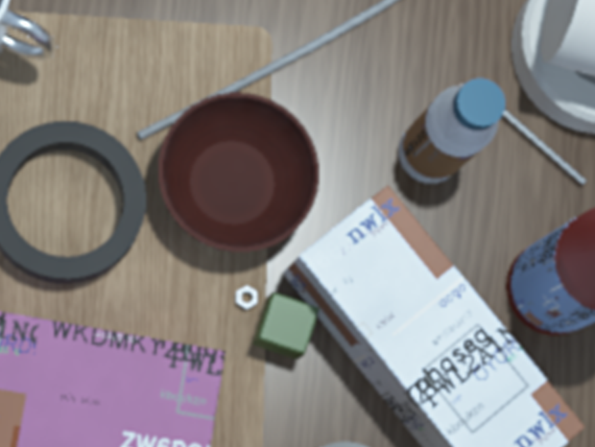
(1) Determine whether the box at [67, 400] is positioned at a distance of less than 0.59m from the camera.
Solution: No
(2) Guess how far the spot at pixel [88, 105] is from the lens. [meters] Reply in plain English.
Solution: From where the picture was taken, the spot at pixel [88, 105] is about 1.28m away.
(3) Depth reading at the spot at pixel [264, 168], in meters? Reply in plain English.
Solution: Relative to the camera, the spot at pixel [264, 168] sits at a depth of 1.29m.
(4) Give the depth of the spot at pixel [9, 408] relative to the camera. [meters] Reply in plain English.
Solution: The spot at pixel [9, 408] appears at a camera distance of 1.19m.
(5) Compute the depth of the spot at pixel [562, 439] in camera coordinates. [meters] Reply in plain English.
Solution: The estimated depth of the spot at pixel [562, 439] from the camera is 1.22m.
(6) How far is the box at [67, 400] away from the spot at pixel [88, 105], in meters? Reply in plain English.
Solution: Between the box at [67, 400] and the spot at pixel [88, 105], the distance is 0.21m.
(7) From the camera, how far is the spot at pixel [174, 374], in meters? Reply in plain English.
Solution: From the lens, the spot at pixel [174, 374] is about 1.21m away.
